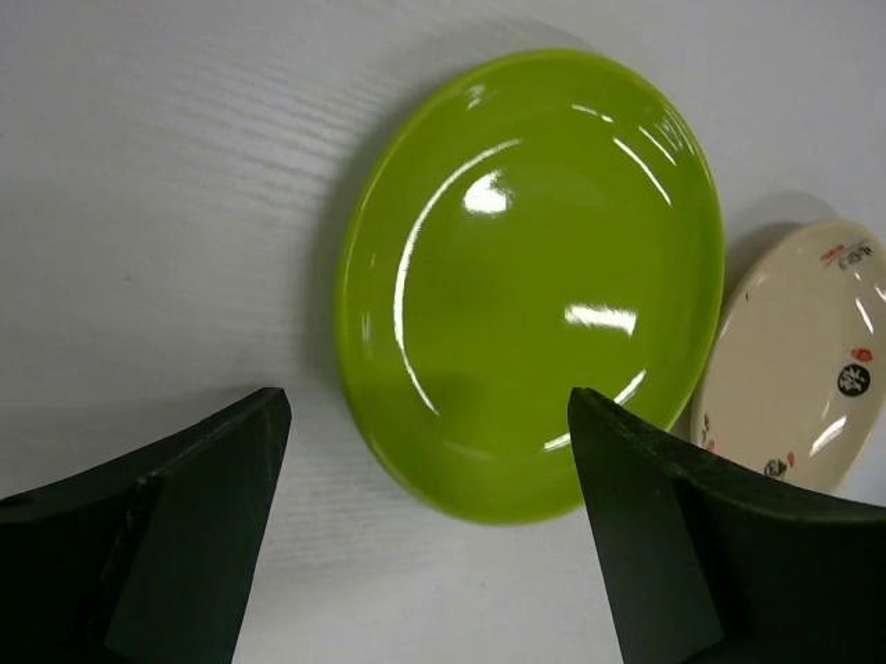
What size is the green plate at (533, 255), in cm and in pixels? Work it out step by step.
True size ≈ 15.1 cm
Edge pixels: (530, 53), (530, 520)
Size in the image = 520 - 53 = 467 px
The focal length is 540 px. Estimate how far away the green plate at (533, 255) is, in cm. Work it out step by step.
Depth = focal length · true size / size in the image = 540 · 15.1 / 467 = 17.5 cm
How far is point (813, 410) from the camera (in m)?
0.28
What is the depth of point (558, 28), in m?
0.17
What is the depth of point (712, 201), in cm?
19.5
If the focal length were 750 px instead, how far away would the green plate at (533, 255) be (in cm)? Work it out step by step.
Depth = focal length · true size / size in the image = 750 · 15.1 / 467 = 24.3 cm
